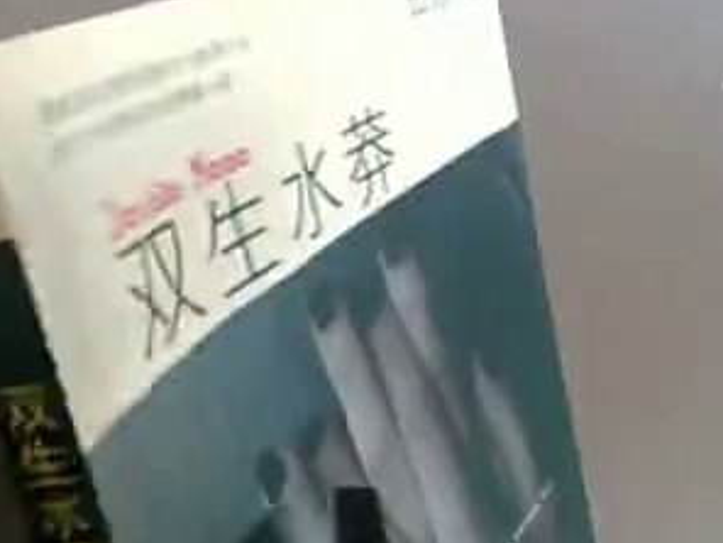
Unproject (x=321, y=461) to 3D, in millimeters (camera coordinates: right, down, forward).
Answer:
(-7, 32, 161)

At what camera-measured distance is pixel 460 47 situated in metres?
0.212

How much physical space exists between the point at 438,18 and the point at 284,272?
0.080 meters

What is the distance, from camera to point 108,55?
116mm

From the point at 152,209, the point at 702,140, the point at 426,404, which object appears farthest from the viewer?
the point at 702,140

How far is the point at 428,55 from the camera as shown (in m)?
0.200

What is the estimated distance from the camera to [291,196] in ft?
0.511

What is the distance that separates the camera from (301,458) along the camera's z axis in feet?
0.510

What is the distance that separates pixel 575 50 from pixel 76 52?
20.5cm

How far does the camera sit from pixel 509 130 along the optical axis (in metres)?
0.232

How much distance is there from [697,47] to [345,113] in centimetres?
21.7

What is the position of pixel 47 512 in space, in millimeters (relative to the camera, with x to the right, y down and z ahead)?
(-38, 29, 112)

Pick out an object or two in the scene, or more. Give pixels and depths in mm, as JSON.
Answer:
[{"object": "book", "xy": [296, 333], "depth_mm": 156}]

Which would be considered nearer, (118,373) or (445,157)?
(118,373)

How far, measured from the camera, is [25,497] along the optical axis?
0.364 feet

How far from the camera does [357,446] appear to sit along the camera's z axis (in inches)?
6.84

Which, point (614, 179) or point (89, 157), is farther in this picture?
point (614, 179)

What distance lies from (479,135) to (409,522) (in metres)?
0.087
